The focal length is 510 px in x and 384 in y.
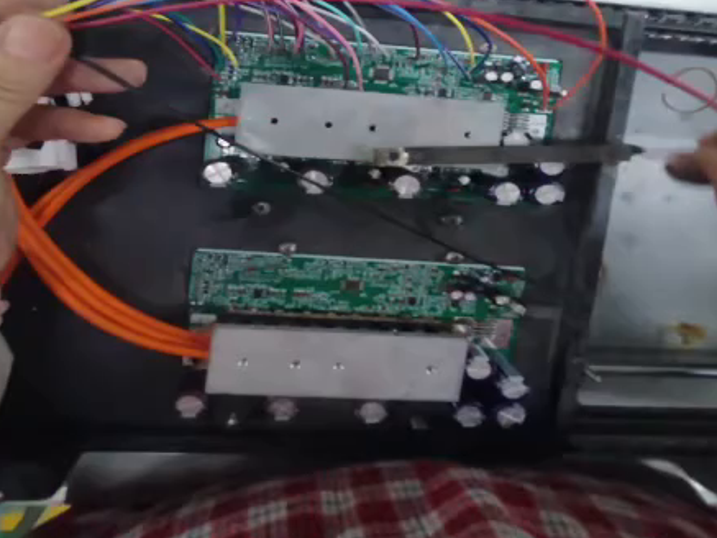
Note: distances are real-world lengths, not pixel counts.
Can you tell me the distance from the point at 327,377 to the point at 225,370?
0.144 ft

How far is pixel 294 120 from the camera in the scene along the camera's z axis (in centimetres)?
19.5

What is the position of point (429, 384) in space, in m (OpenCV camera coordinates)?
(0.031, 0.063, 0.253)

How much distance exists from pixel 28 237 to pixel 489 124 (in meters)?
0.20

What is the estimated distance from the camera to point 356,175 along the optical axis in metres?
0.24

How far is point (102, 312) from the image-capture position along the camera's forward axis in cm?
23.1

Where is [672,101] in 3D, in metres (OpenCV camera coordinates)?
(0.225, -0.157, 0.346)

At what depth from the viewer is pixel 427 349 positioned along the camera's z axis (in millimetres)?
249

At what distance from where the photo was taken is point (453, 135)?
20.5 cm

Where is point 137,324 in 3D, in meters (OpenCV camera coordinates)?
(-0.096, 0.030, 0.237)

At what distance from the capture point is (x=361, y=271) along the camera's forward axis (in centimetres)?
26.1

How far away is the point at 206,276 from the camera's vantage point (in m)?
0.25

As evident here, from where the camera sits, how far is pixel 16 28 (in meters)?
0.11

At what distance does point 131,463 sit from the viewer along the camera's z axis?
293mm
